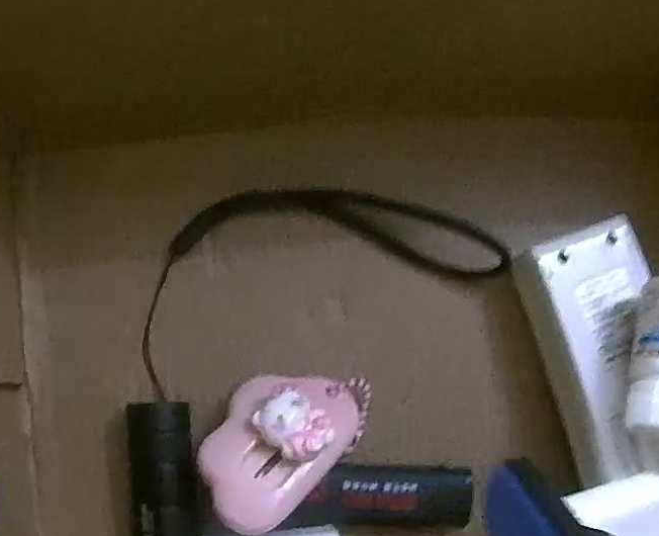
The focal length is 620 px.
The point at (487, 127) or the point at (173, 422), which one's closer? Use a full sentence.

Comparing the point at (173, 422) with the point at (487, 127), the nearer to the camera is the point at (173, 422).

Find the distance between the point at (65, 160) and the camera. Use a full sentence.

In this image, the depth of the point at (65, 160) is roughly 195 millimetres.

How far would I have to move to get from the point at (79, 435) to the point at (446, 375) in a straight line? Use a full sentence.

Taking depth into account, the point at (79, 435) and the point at (446, 375) are 120 millimetres apart.

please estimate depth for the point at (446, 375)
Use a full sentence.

In camera coordinates, the point at (446, 375) has a depth of 201 millimetres.

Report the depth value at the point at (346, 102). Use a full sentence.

The depth of the point at (346, 102) is 198 millimetres.

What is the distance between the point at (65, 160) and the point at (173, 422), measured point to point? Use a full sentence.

In the real scene, the point at (65, 160) and the point at (173, 422) are separated by 96 millimetres, point to point.

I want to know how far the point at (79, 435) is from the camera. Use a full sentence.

Along the camera's viewing axis, the point at (79, 435) is 180 millimetres out.

